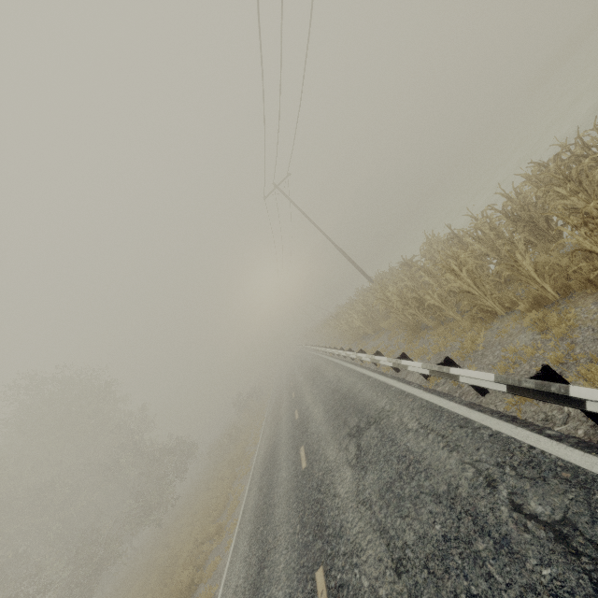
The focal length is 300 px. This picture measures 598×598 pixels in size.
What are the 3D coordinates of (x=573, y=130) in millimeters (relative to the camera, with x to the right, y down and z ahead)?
(13120, -8069, 14305)

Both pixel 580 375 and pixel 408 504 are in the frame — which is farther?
pixel 408 504

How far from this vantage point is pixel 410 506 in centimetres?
445

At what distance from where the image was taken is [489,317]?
6.94 meters

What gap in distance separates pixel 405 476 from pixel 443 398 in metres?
1.77

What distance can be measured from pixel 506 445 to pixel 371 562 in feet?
8.26

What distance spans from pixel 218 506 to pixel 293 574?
11.4 metres

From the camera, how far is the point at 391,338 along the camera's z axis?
1254 cm

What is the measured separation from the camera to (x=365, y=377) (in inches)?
436

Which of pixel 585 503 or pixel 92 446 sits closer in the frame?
pixel 585 503

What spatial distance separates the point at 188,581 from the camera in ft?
33.7

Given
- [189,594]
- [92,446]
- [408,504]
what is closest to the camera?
[408,504]

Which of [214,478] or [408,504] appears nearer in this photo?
[408,504]

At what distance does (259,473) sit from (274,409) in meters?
11.2

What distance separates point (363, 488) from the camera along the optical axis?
18.9ft

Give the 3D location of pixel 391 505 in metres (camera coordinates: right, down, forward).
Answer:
(1.48, 3.32, 4.79)

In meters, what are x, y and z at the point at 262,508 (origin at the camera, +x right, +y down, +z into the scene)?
(-1.20, 6.83, 9.73)

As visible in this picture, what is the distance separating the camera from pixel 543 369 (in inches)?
129

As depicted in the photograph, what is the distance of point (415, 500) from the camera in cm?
447

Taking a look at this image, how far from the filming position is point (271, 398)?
33.8m

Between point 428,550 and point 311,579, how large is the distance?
2539mm

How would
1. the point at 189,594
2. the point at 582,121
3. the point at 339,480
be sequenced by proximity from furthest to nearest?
the point at 582,121
the point at 189,594
the point at 339,480
